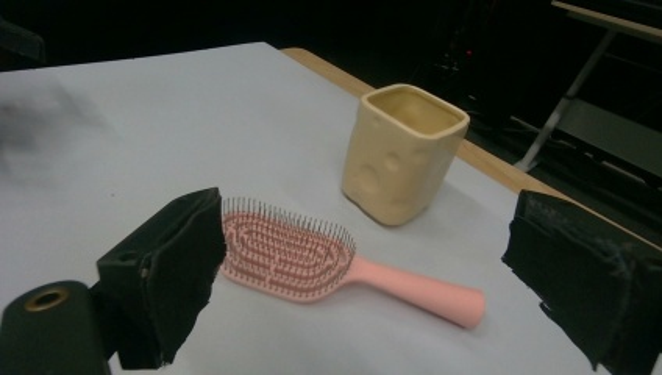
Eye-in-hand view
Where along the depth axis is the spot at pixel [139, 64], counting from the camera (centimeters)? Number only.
52.1
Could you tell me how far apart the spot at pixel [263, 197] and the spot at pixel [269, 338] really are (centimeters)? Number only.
14.7
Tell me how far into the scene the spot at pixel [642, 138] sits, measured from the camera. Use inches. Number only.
53.6
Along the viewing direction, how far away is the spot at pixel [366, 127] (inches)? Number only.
11.9
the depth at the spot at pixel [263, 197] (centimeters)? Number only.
34.7
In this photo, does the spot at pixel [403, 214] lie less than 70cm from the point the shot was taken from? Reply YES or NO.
YES
